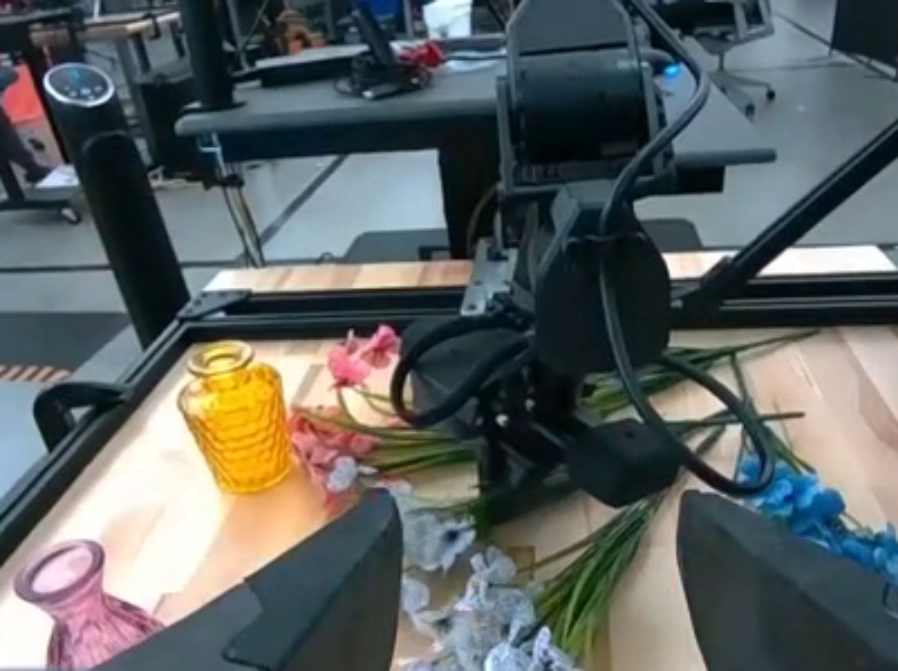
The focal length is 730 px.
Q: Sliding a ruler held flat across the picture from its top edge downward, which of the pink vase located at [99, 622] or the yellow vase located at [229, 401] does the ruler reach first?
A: The yellow vase
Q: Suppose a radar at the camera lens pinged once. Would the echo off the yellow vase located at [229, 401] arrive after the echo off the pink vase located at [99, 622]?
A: Yes
